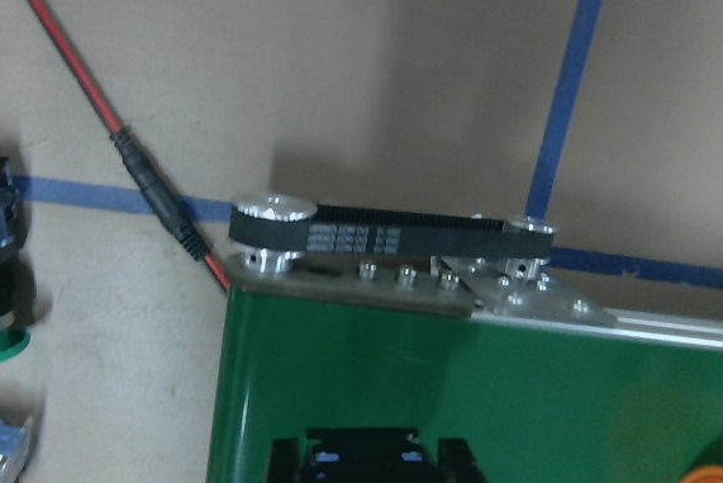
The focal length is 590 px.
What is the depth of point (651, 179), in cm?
26.4
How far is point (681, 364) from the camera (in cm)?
21.0
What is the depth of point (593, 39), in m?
0.243
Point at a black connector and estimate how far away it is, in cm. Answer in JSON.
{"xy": [156, 190], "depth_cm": 23.7}
